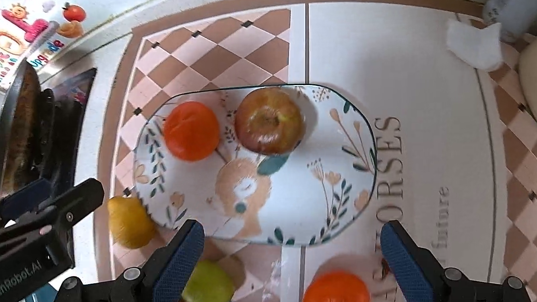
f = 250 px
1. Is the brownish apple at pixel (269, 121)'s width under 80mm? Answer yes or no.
Yes
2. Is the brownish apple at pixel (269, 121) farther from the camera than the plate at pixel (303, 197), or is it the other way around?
The plate
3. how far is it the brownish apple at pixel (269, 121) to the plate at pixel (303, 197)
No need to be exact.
Approx. 8cm
